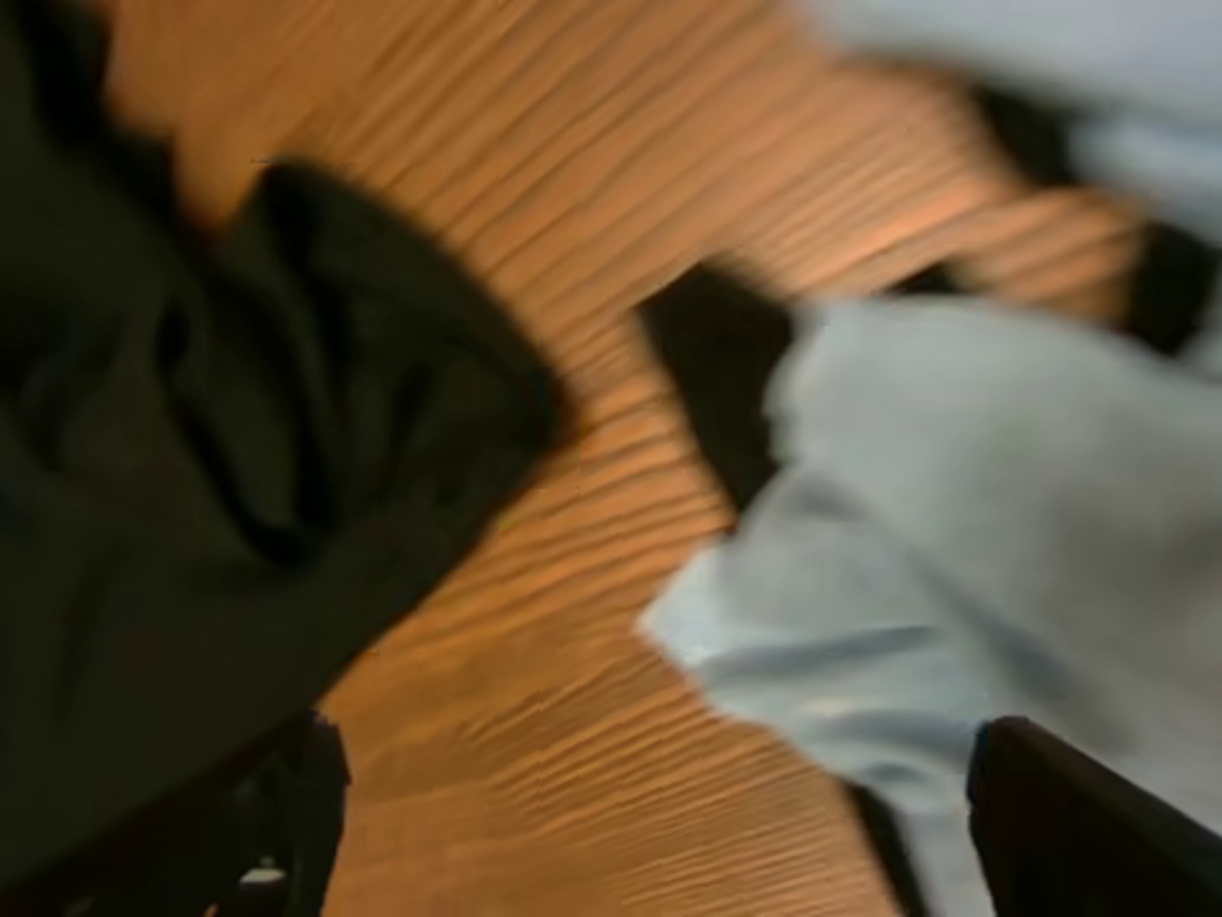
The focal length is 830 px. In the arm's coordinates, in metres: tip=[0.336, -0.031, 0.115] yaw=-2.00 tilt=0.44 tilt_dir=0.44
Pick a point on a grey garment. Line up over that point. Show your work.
Grey garment: at (1111, 543)
Spot straight below the gripper: (807, 543)
Offset right in the picture ≈ 0.060 m
Offset up in the picture ≈ 0.009 m
Picture right, in the arm's axes = (cos(yaw), sin(yaw)) = (cos(-2.00), sin(-2.00)) = (-0.416, -0.909)
Picture up, in the arm's axes = (-sin(yaw), cos(yaw)) = (0.909, -0.416)
Move = offset right × picture right + offset up × picture up = 0.060 × (-0.416, -0.909) + 0.009 × (0.909, -0.416) = (-0.017, -0.058) m
New position = tip + move = (0.336, -0.031) + (-0.017, -0.058) = (0.319, -0.089) m
Distance to move = √((-0.017)² + (-0.058)²) = 0.060 m
Lined up before moving (within 0.02 m)? 0.060 ≥ 0.02, so no
